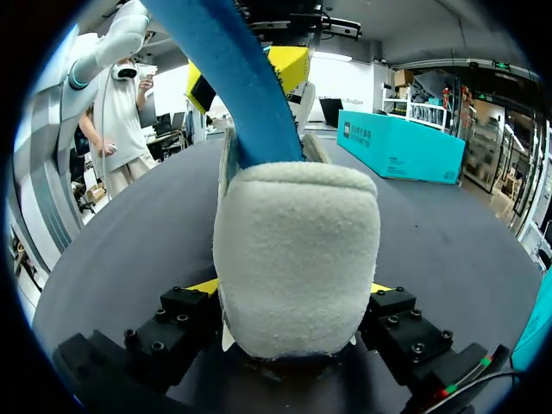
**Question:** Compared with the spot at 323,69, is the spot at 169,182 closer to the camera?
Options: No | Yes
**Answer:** Yes

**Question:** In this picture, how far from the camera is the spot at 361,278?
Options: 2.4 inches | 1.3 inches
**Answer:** 2.4 inches

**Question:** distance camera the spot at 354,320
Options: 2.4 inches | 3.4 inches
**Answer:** 2.4 inches

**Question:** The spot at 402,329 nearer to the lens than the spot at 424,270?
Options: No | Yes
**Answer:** Yes

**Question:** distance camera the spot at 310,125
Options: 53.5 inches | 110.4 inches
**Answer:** 53.5 inches

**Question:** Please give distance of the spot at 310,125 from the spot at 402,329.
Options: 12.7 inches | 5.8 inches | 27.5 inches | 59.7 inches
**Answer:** 59.7 inches

